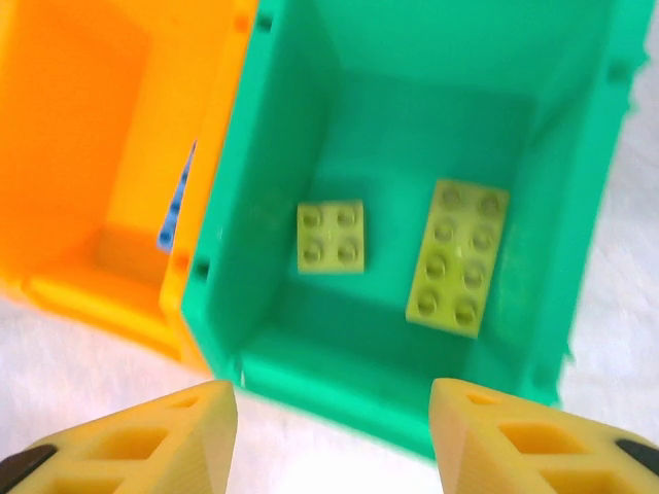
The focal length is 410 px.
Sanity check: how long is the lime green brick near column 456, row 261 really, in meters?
Maybe 0.065 m.
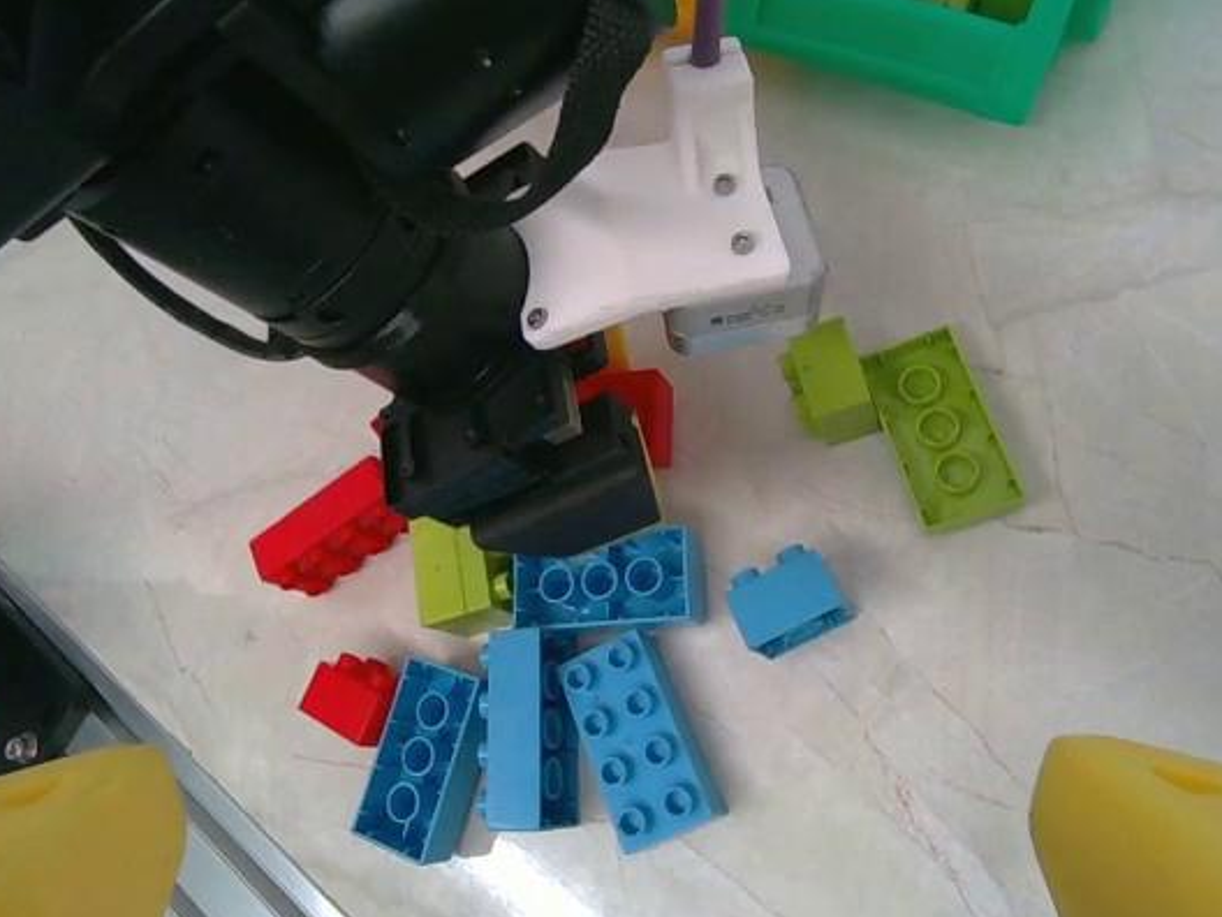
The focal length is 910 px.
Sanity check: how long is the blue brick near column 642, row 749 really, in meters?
Maybe 0.063 m.
